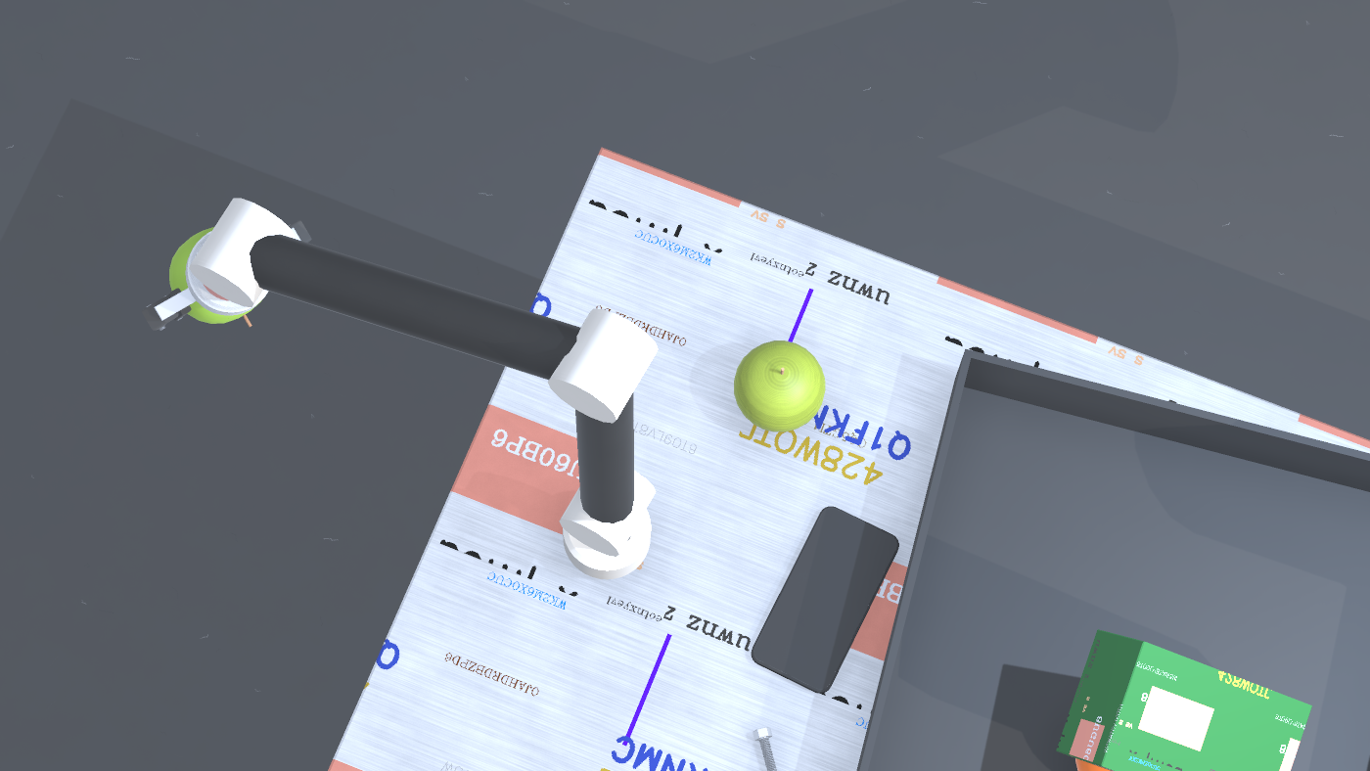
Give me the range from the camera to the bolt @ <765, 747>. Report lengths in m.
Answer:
2.55
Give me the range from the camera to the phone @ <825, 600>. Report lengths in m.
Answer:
2.59
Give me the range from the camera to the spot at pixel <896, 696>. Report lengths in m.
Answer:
2.58
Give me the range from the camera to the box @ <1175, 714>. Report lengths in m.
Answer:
2.43
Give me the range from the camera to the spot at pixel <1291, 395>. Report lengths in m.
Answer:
3.37
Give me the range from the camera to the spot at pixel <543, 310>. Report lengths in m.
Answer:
2.67
